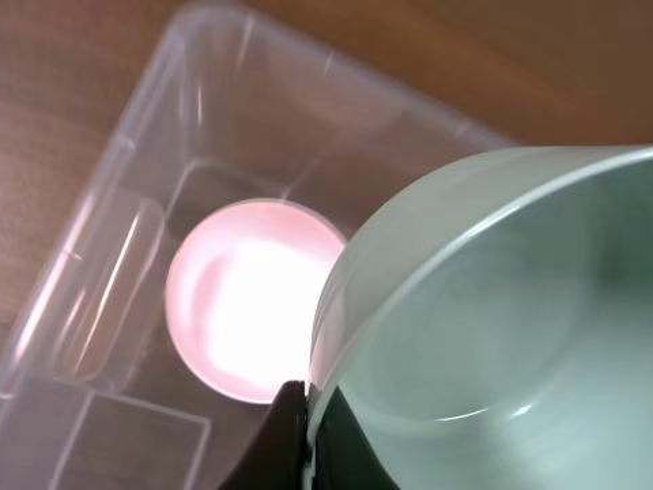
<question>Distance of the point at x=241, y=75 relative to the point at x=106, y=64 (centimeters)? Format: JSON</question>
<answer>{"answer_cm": 15.5}</answer>
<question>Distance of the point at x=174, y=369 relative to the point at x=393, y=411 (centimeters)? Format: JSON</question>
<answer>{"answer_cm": 18.9}</answer>
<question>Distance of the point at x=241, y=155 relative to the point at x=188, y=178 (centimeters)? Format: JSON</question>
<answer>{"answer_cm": 4.4}</answer>
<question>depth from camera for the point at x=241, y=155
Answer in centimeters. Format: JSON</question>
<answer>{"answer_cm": 30.8}</answer>
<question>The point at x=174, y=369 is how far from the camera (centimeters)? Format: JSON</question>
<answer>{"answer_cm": 28.2}</answer>
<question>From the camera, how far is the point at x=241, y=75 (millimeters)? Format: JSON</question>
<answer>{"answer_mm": 232}</answer>
